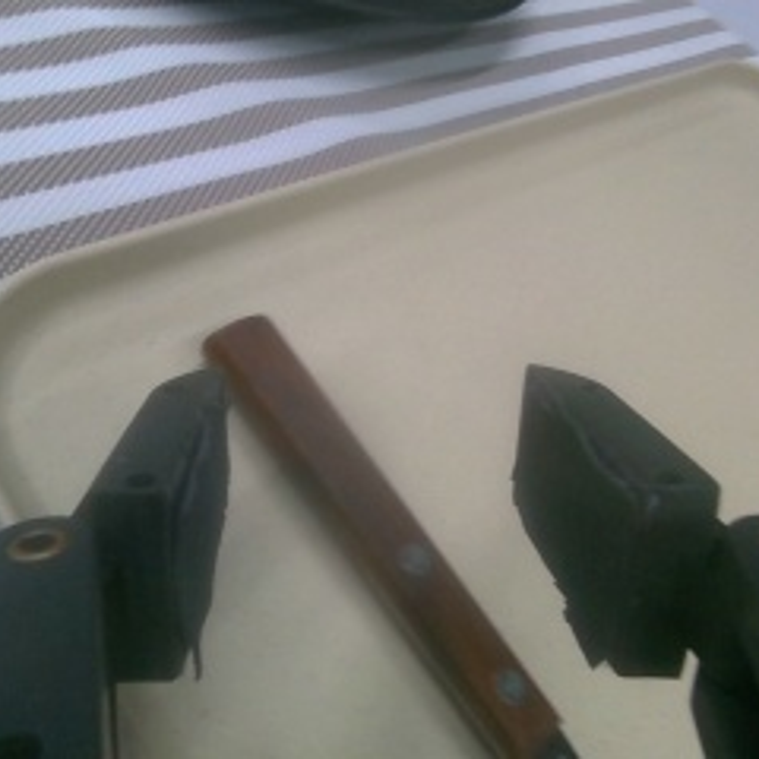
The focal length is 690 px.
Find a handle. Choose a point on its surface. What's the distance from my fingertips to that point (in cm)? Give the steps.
Where the fingertips would meet: pixel (365, 425), depth ≈ 11.4 cm
Handle: pixel (381, 529), depth ≈ 13.2 cm
Ahead = object depth − fingertip depth = 13.2 − 11.4 = 1.8 cm
Right of the fingertips ≈ 0.5 cm
Down from the fingertips ≈ 2.1 cm
Distance = √(ahead² + right² + down²) = √(1.8² + 0.5² + 2.1²) = 2.8 cm
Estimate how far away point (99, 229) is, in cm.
16.8
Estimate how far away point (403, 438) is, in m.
0.156
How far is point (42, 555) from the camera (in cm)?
6.7
